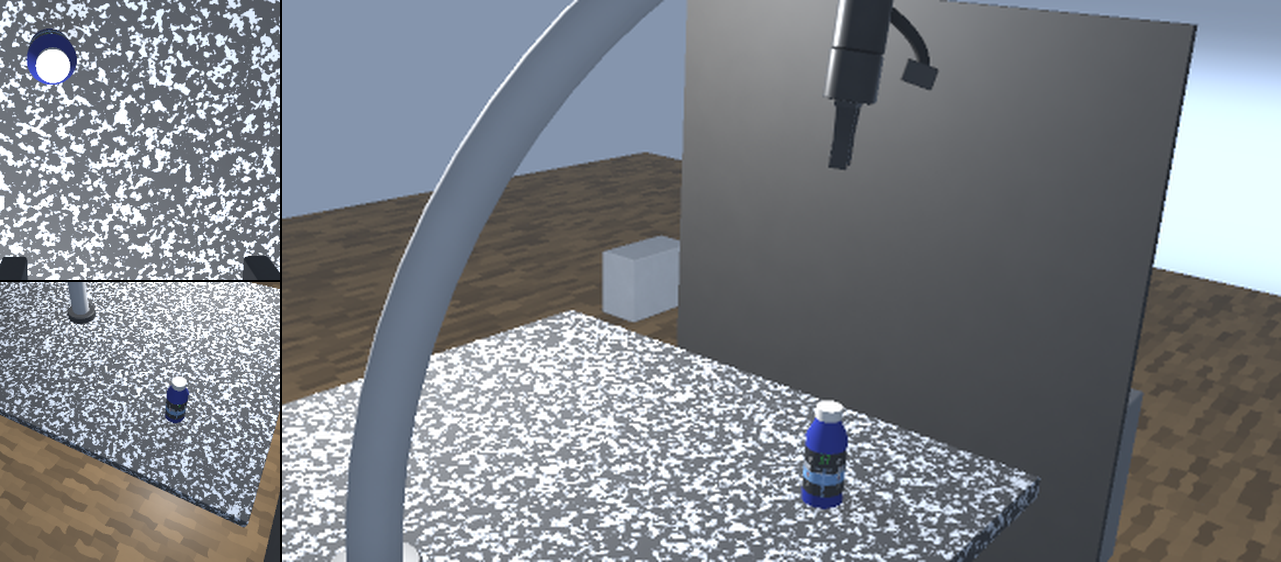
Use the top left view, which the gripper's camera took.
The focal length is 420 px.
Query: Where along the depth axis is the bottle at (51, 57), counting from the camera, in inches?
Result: That's 13.8 inches.
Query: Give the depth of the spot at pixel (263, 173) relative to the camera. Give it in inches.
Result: The camera is 22.9 inches from the spot at pixel (263, 173).
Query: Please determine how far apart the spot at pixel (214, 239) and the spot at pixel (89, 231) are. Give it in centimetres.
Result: The distance is about 17.5 centimetres.
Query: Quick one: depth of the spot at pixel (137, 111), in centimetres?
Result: Somewhere near 51.2 centimetres.
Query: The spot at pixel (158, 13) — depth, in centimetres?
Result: It's about 47.8 centimetres away.
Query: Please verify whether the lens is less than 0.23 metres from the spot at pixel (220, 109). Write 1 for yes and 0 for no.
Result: 0
